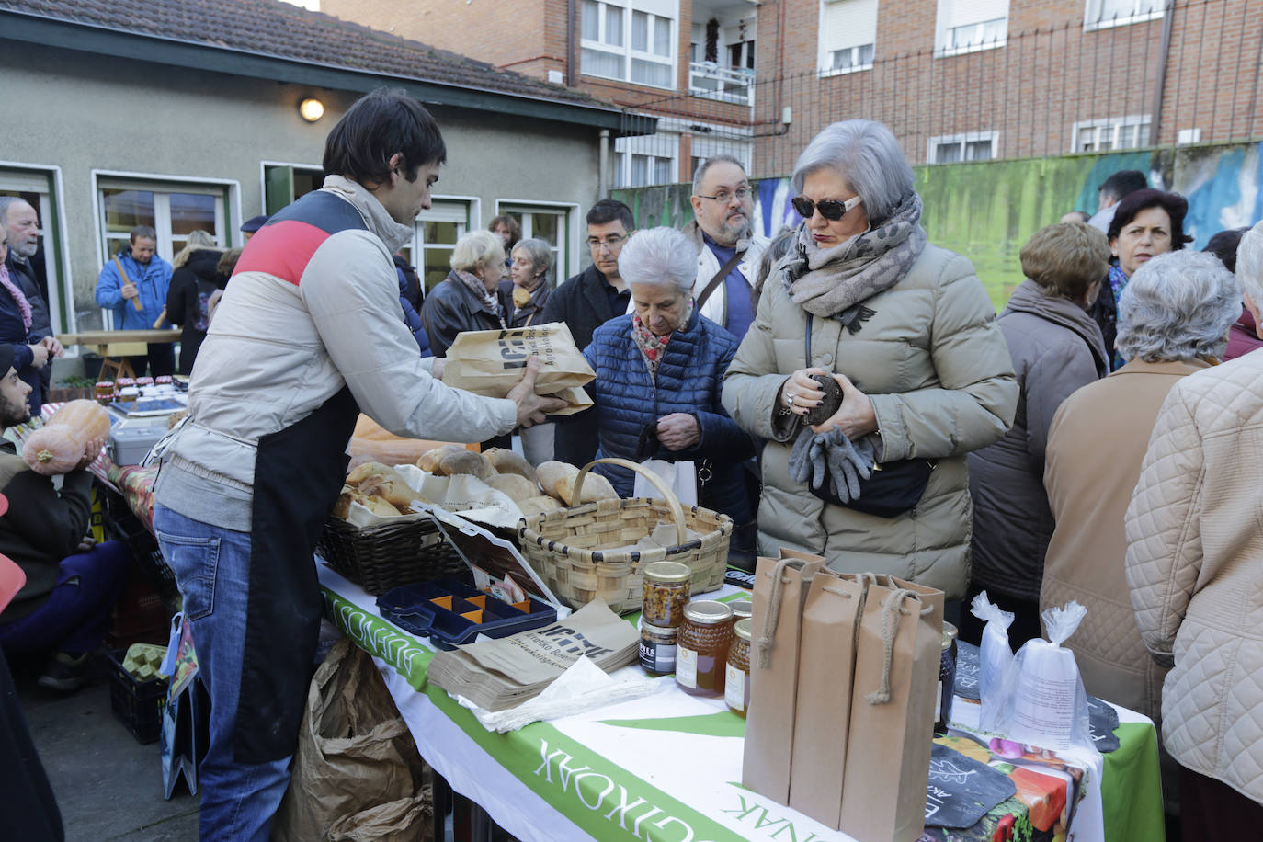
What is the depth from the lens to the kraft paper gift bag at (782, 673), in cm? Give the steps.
Opposite edges: (793, 551), (756, 792)
Physical span across the line of sight ~ 36.6 cm
Apparent span = sqrt((793 - 756)**2 + (792 - 551)**2) = 244 px
Focal length ~ 840 px
Distance from the camera = focal length * physical span / apparent span = 840 * 36.6 / 244 = 126.0 cm
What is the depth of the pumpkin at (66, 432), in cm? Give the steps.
Opposite edges: (34, 471), (106, 409)
Physical span across the line of sight ~ 34.0 cm
Apparent span = sqrt((106 - 34)**2 + (471 - 409)**2) = 95 px
Distance from the camera = focal length * physical span / apparent span = 840 * 34.0 / 95 = 300.6 cm
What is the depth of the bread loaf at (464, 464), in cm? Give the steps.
Opposite edges: (439, 464), (496, 470)
Physical span across the line of sight ~ 18.0 cm
Apparent span = sqrt((496 - 439)**2 + (470 - 464)**2) = 57 px
Distance from the camera = focal length * physical span / apparent span = 840 * 18.0 / 57 = 265.3 cm
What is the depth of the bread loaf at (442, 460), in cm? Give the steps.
Opposite edges: (418, 459), (475, 459)
Physical span across the line of sight ~ 18.7 cm
Apparent span = 475 - 418 = 57 px
Distance from the camera = focal length * physical span / apparent span = 840 * 18.7 / 57 = 275.6 cm
